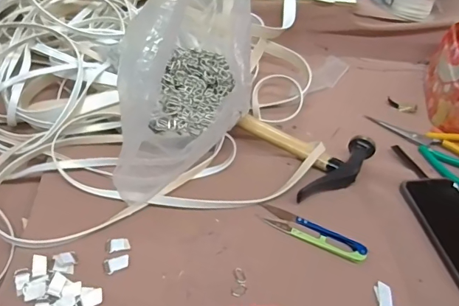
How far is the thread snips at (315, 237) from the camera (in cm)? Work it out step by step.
Edges: (263, 208), (367, 253)
True size ≈ 12.8 cm
Apparent size = √((367 − 263)² + (253 − 208)²) = 113 px
Focal length ≈ 430 px
Depth = focal length × true size ÷ apparent size = 430 × 12.8 ÷ 113 = 48.7 cm
